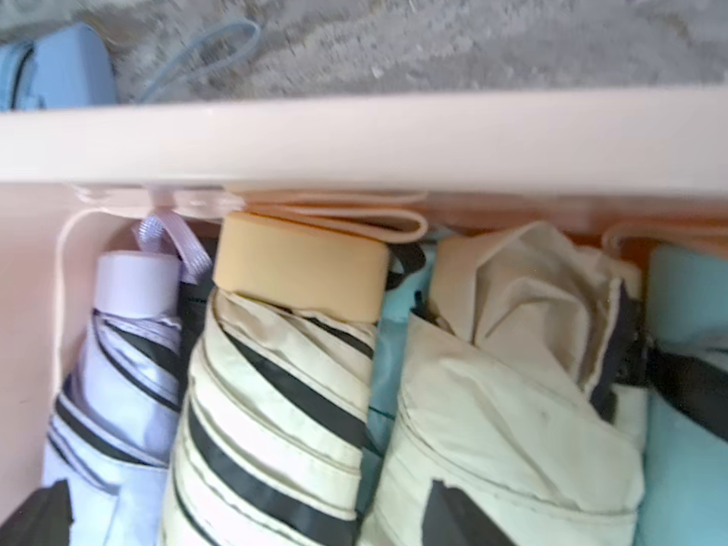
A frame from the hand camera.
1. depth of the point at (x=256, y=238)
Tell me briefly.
Around 150 millimetres.
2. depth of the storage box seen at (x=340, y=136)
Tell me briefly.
Around 73 millimetres.
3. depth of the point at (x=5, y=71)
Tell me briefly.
Around 194 millimetres.
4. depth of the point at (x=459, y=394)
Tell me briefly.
Around 140 millimetres.
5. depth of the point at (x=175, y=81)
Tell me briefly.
Around 220 millimetres.
